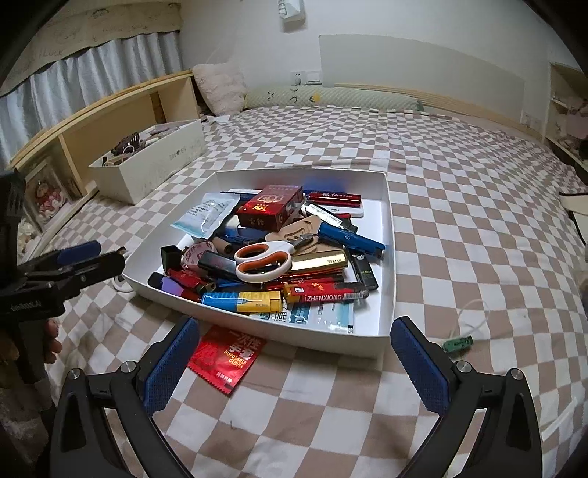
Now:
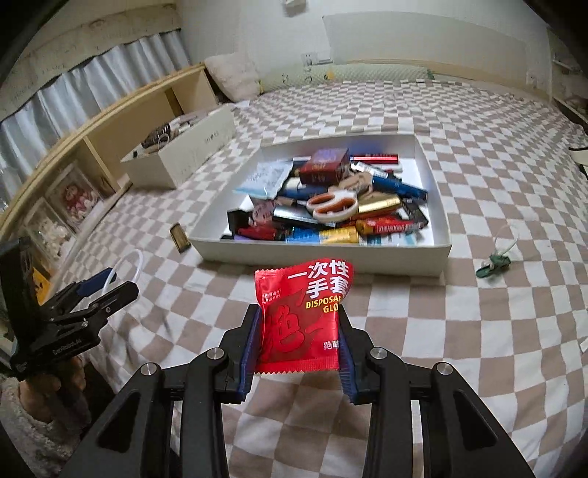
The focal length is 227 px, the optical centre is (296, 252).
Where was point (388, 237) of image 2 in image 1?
[319, 308]
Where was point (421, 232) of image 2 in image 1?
[366, 300]
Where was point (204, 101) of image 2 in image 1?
[187, 110]
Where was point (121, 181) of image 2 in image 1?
[89, 186]
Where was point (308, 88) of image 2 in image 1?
[291, 109]
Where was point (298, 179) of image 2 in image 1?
[238, 219]
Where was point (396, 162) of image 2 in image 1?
[357, 204]
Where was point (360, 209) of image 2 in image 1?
[294, 266]
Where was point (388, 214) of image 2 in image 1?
[328, 276]
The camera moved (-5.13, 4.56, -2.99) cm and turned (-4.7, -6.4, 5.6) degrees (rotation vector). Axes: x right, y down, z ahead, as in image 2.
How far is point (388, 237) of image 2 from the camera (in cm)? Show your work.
Same point in image 1: (319, 308)
Lens distortion: too large to triangulate
Estimated depth ~ 22.4 cm
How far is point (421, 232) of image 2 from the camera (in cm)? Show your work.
Same point in image 1: (366, 300)
Lens distortion: too large to triangulate
Estimated depth ~ 24.4 cm
